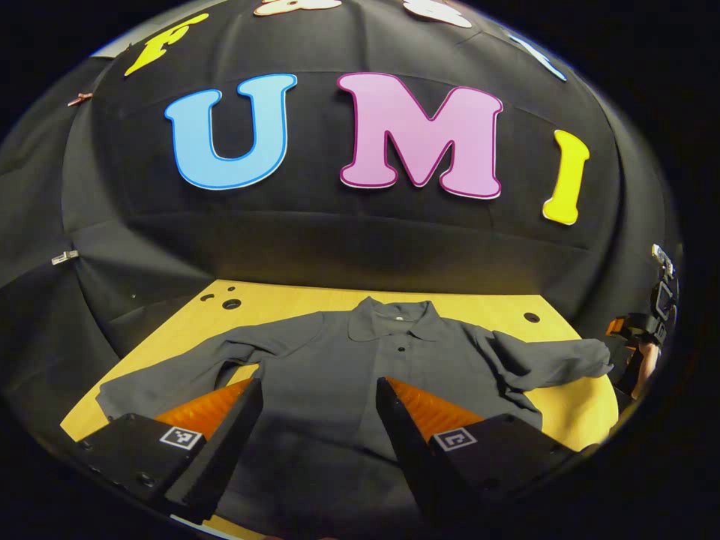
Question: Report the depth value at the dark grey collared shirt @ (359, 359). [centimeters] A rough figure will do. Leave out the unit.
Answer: 43

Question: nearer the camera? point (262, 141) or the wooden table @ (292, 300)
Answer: point (262, 141)

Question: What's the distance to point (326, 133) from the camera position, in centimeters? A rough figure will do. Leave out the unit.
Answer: 41

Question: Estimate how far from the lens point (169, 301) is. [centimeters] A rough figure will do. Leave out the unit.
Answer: 63

